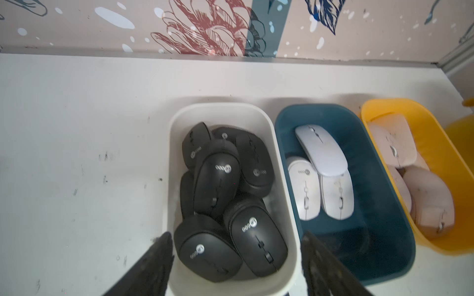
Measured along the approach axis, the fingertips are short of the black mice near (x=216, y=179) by 10.7 centimetres.
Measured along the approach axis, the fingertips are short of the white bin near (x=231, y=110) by 21.6 centimetres.
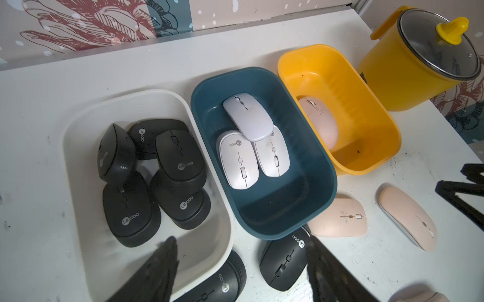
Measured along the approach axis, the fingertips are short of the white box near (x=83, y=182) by 11.1 centimetres.
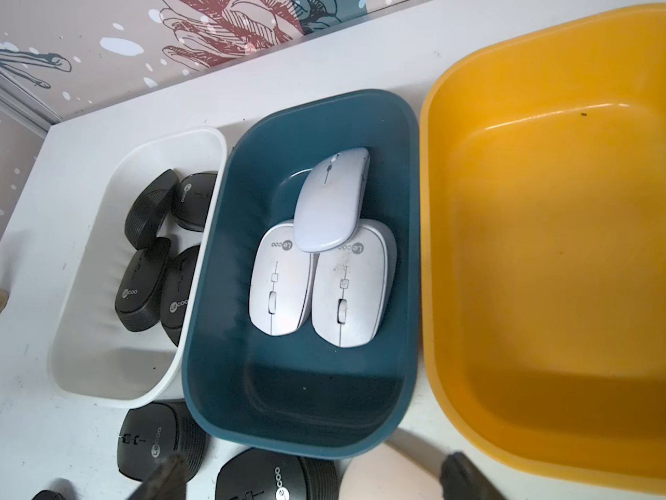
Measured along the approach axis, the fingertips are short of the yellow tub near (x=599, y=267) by 14.2 centimetres.
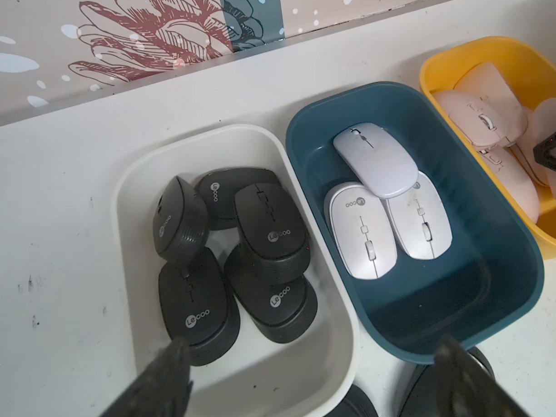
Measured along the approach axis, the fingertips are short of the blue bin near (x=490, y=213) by 18.3 centimetres.
